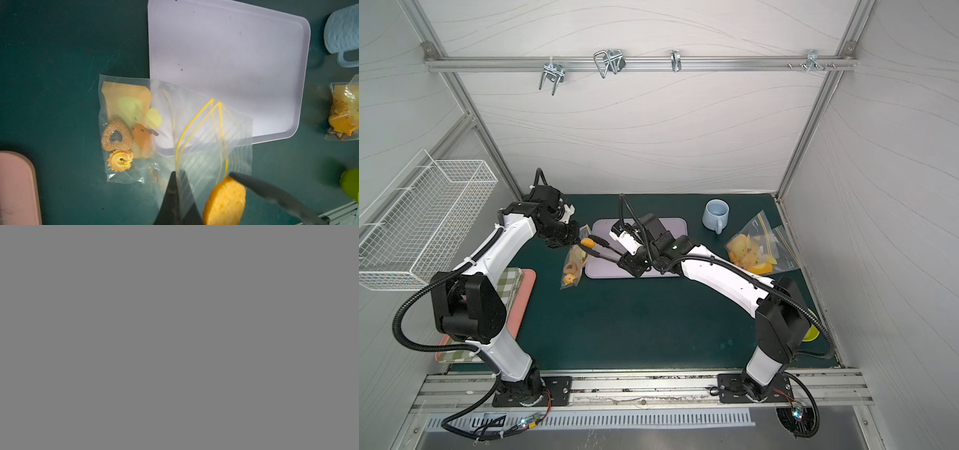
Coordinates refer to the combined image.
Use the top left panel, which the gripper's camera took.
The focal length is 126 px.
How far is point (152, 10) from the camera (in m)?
0.204
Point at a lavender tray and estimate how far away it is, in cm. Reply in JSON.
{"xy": [233, 49], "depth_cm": 25.7}
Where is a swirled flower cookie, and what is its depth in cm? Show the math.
Location: (120, 161)
Edge pixels: (108, 161), (131, 161)
Span in the image = 131 - 108 = 23 px
Real span: about 3.7 cm
Depth = focal length * real span / span in the image = 126 * 3.7 / 23 = 20.3 cm
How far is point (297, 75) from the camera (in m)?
0.319
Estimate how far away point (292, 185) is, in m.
0.374
